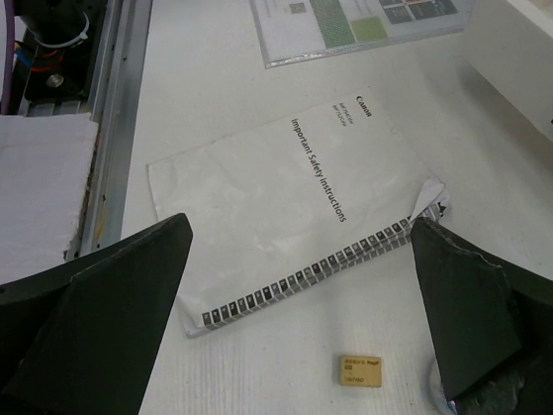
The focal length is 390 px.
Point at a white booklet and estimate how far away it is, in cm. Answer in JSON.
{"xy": [293, 199], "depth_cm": 37.6}
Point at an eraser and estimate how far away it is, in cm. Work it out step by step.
Position in the image: (361, 370)
Endpoints: (341, 370), (381, 372)
Size in pixels = √((381 - 341)² + (372 - 370)²) = 40 px
Physical size ≈ 3.2 cm
Depth = focal length × physical size / size in pixels = 390 × 3.2 / 40 = 31.2 cm
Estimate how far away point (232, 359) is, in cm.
31.9
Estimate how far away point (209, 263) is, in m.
0.348
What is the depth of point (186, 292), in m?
0.336
